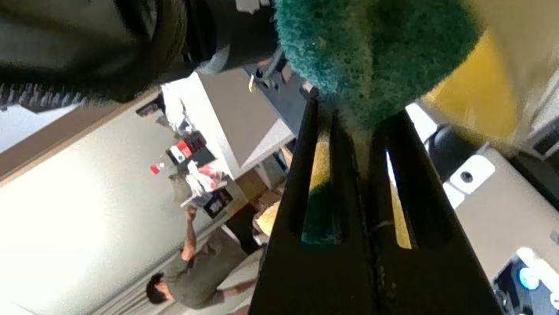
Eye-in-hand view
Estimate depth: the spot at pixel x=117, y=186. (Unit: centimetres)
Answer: About 390.5 cm.
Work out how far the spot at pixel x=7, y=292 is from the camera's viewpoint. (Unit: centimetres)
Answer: About 387.3 cm.
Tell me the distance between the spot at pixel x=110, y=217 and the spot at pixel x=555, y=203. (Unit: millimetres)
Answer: About 3976 mm.
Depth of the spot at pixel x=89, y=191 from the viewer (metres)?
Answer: About 3.793 m.
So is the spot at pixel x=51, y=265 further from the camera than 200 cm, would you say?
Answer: Yes.
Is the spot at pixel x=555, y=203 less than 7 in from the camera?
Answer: No.
